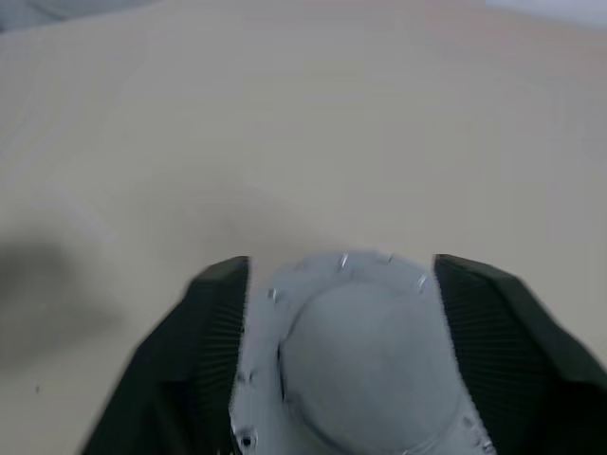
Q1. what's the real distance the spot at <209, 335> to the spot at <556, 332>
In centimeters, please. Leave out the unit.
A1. 6.0

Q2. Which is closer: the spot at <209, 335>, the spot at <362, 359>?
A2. spot at <209, 335>

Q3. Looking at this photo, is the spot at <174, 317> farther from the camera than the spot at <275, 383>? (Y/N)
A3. N.

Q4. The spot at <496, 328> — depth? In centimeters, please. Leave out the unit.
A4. 7.1

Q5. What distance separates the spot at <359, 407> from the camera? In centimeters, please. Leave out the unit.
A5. 9.7

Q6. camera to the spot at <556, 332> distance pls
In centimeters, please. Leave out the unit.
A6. 6.4

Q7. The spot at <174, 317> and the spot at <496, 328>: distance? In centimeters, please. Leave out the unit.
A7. 6.0

